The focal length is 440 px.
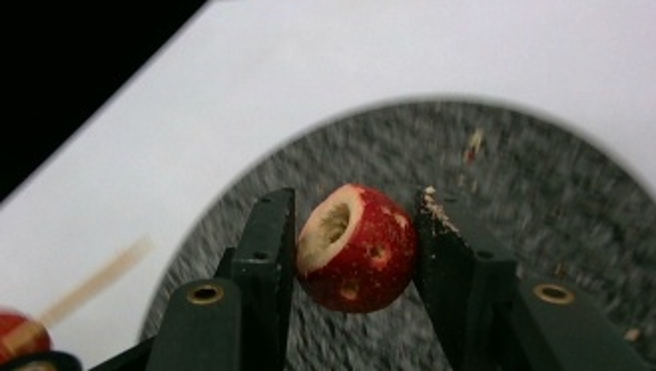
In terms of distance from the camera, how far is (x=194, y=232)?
22.6 cm

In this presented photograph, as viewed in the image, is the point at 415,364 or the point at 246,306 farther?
the point at 415,364

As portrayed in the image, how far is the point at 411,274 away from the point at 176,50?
1.531 feet

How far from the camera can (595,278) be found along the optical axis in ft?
0.443

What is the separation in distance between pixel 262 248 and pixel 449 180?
128 mm

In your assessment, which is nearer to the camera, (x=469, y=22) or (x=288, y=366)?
(x=288, y=366)

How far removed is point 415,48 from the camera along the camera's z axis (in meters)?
0.283

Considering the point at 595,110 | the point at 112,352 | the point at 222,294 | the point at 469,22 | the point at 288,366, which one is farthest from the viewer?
the point at 469,22

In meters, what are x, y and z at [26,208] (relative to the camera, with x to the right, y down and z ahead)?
(-0.283, 0.022, 0.403)

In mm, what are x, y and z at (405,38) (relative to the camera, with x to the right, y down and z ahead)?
(52, -99, 295)

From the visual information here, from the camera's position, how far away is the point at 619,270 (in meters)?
0.132

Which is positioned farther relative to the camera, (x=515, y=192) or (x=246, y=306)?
(x=515, y=192)

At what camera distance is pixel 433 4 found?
0.306 metres

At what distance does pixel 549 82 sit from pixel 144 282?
24.8 cm

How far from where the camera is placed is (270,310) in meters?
0.073

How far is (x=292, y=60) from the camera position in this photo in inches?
13.79

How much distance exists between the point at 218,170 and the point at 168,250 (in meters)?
0.064

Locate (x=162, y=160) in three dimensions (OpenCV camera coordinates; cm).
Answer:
(-13.1, -2.0, 34.3)

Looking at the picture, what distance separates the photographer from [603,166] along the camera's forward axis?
0.150m

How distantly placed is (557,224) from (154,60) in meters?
0.476

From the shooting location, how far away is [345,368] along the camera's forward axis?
0.160m

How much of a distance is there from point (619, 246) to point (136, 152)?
13.88 inches

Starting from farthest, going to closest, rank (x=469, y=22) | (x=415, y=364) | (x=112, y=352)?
(x=469, y=22) → (x=112, y=352) → (x=415, y=364)
